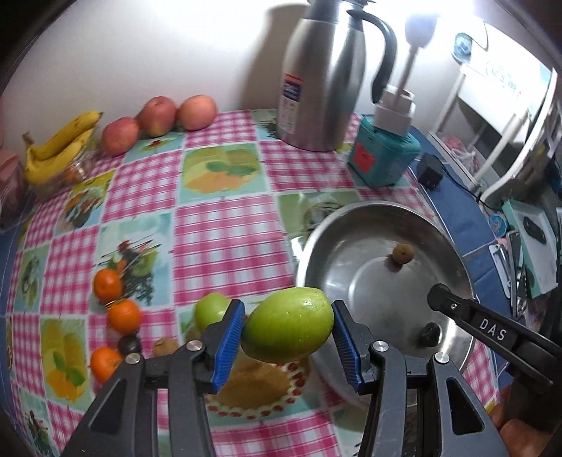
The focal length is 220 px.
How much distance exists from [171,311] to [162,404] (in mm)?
95

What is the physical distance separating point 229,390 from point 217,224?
6.77 inches

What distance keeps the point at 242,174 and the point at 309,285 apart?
0.175 m

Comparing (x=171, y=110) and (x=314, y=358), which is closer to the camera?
(x=314, y=358)

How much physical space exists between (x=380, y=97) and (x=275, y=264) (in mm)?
243

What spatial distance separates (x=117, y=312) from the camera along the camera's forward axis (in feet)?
0.469

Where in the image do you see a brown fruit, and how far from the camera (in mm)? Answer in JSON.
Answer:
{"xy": [165, 346], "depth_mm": 147}

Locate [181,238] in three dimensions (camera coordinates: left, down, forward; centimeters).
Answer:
(11.4, -1.0, 21.9)

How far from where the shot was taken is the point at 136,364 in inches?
2.26

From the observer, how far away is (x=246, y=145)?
0.306m

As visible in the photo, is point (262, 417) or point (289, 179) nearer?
point (262, 417)

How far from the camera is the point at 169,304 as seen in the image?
18.5cm

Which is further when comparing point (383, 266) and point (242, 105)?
point (242, 105)

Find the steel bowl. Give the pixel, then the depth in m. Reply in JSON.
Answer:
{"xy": [354, 225], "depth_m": 0.233}

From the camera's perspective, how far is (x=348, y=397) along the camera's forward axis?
0.134 m

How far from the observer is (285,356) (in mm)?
97

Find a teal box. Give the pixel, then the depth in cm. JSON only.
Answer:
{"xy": [384, 158], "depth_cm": 24.1}

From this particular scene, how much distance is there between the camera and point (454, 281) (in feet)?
0.699

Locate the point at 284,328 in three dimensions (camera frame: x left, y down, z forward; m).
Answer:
(0.000, 0.037, 0.094)

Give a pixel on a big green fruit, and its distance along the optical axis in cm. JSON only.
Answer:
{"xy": [287, 330], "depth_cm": 9.3}

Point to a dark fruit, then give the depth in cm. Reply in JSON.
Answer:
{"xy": [430, 333], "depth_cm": 17.7}

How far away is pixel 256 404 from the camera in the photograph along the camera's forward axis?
0.495 feet

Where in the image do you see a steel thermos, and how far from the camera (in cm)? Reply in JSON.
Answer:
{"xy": [322, 81], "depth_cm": 22.1}
